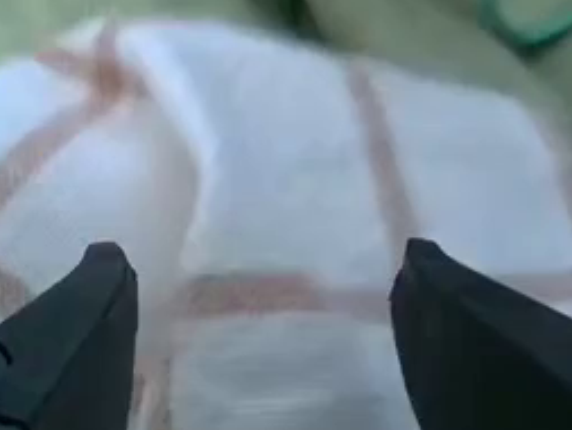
Operator: Which is closer: the spot at pixel column 53, row 424, the spot at pixel column 460, row 308?
A. the spot at pixel column 460, row 308
B. the spot at pixel column 53, row 424
Robot: B.
Operator: What's the distance from my viewpoint to the spot at pixel column 480, row 322?
A. 1.7 centimetres
B. 8.2 centimetres
C. 3.8 centimetres
D. 0.8 centimetres
Robot: B.
Operator: Along the viewing direction, how far away is the spot at pixel column 514, row 415?
A. 23.3 centimetres
B. 7.7 centimetres
C. 13.4 centimetres
Robot: B.
Operator: Using depth, how far is the spot at pixel column 514, row 415 from the spot at pixel column 71, row 322?
A. 4.6 centimetres
B. 3.0 centimetres
Robot: A.
